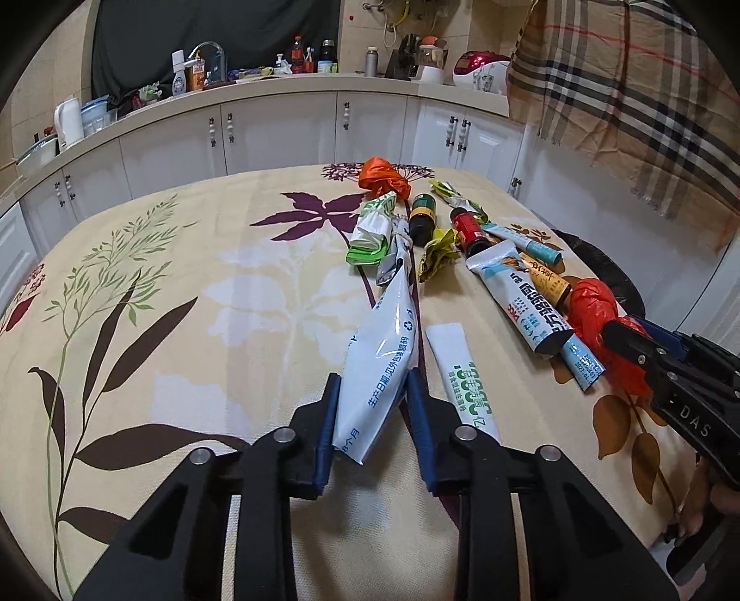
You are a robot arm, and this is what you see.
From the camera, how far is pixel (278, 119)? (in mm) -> It's roughly 819 mm from the lens.
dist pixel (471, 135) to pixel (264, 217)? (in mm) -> Around 805 mm.
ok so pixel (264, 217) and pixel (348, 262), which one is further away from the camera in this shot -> I think pixel (264, 217).
